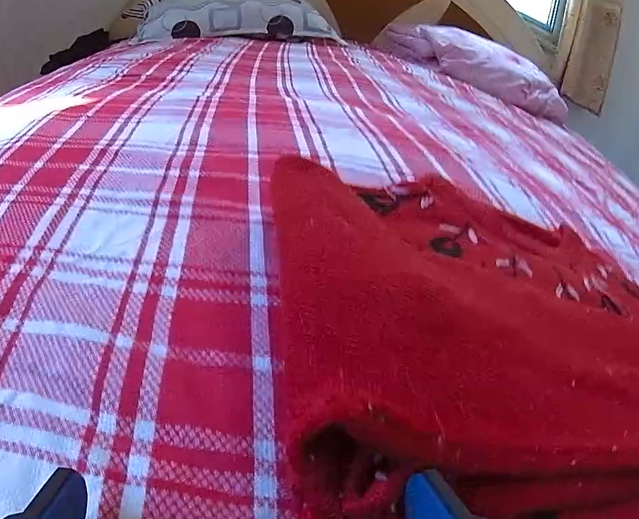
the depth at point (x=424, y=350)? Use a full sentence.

Measured from the camera, point (x=424, y=350) is 134 mm away.

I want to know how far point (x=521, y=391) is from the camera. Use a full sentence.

Relative to the camera, point (x=521, y=391) sits at a depth of 139 mm.

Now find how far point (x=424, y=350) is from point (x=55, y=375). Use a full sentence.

The straight-line distance between point (x=55, y=375) and point (x=424, y=350) is 134 mm.

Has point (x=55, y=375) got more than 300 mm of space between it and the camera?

No

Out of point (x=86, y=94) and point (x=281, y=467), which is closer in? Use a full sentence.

The nearer to the camera, of point (x=86, y=94) and point (x=281, y=467), is point (x=281, y=467).

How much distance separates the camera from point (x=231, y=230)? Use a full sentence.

Seen from the camera, point (x=231, y=230) lies at a depth of 227 mm.

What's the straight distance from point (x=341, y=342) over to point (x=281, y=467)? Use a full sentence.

Going straight from point (x=341, y=342) to point (x=281, y=467) covers 45 mm.

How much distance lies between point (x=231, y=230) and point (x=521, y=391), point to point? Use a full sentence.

distance from point (x=231, y=230) to point (x=521, y=391) is roughly 166 mm

